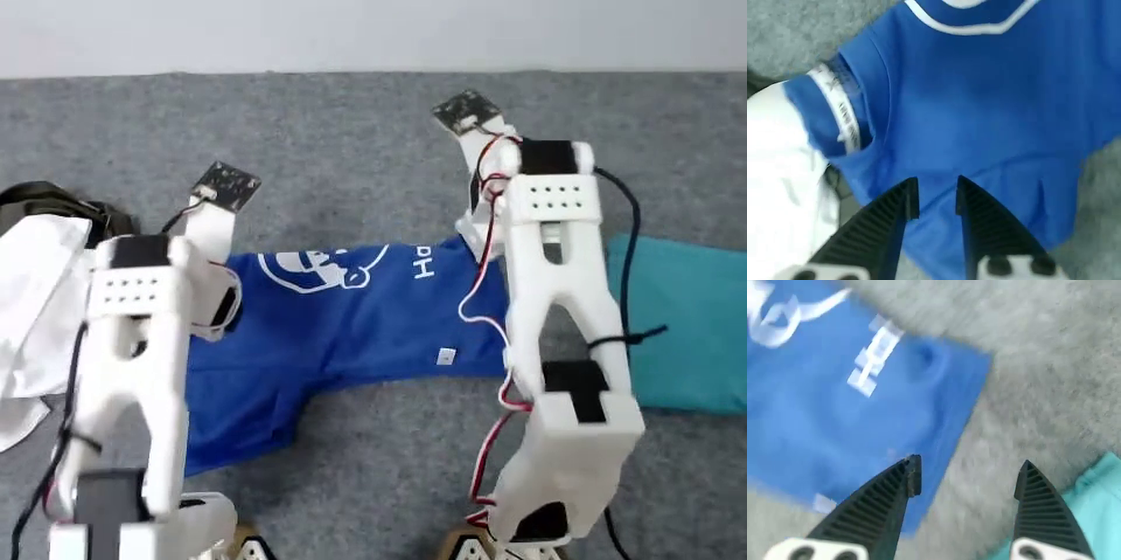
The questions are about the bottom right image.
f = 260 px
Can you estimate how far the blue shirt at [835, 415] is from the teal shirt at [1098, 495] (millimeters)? Around 202 mm, point to point.
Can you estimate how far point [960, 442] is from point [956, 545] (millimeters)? Around 94 mm, point to point.
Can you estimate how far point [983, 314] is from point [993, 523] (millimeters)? Around 168 mm, point to point.
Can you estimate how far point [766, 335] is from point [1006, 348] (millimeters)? Around 163 mm, point to point.
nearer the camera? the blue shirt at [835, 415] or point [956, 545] The blue shirt at [835, 415], it seems.
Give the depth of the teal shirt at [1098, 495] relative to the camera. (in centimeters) Roughly 19.6 cm from the viewpoint.
